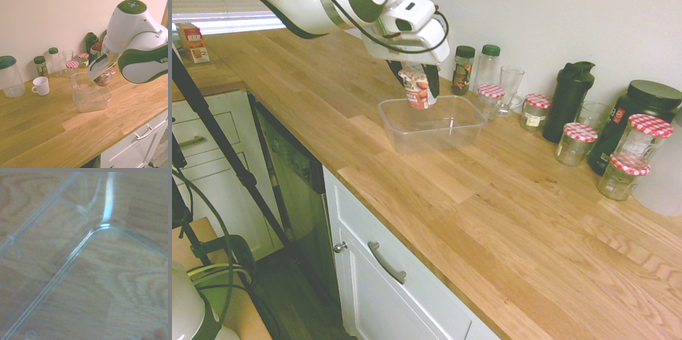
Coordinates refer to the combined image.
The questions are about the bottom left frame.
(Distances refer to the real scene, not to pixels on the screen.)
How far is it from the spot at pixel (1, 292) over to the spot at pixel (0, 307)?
1.1 centimetres

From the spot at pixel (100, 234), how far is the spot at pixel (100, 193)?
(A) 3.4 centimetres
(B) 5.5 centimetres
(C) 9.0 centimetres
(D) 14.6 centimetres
A

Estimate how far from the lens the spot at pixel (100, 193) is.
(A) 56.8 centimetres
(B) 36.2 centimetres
B

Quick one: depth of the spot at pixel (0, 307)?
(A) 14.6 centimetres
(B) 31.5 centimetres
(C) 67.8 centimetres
B

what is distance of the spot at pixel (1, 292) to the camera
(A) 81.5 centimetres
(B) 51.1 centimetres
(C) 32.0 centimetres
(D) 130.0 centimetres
C

